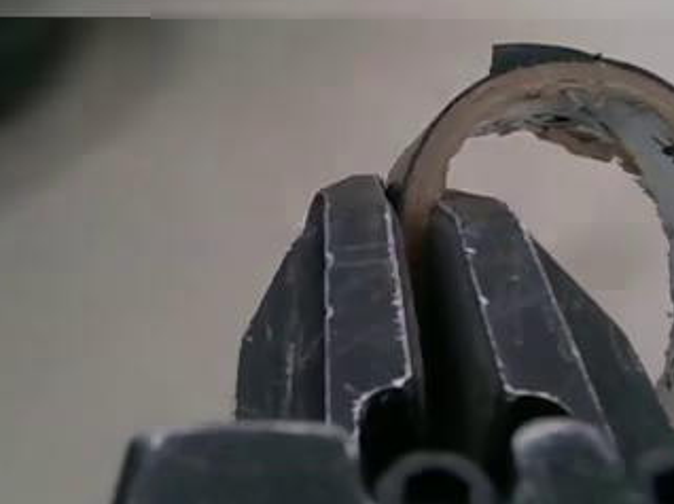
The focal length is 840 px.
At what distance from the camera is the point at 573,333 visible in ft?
0.230

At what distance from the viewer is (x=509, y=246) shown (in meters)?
0.080

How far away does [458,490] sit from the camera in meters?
0.063

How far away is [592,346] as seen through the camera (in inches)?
2.73

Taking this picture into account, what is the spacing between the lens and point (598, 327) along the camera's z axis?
7.2 centimetres

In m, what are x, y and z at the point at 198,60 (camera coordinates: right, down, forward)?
(-0.029, -0.040, 0.172)

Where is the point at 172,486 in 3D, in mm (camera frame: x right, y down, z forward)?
(-11, 16, 59)

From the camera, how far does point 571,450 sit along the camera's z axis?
6.2 centimetres

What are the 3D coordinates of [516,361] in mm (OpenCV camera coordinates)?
(14, 8, 66)

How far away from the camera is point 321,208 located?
0.295 feet

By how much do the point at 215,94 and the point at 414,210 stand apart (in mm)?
87

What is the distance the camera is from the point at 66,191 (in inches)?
6.31

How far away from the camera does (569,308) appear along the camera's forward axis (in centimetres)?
7.3

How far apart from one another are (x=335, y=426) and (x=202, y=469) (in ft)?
0.033

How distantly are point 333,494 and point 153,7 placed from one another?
142 millimetres

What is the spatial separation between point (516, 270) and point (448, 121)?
0.098 ft
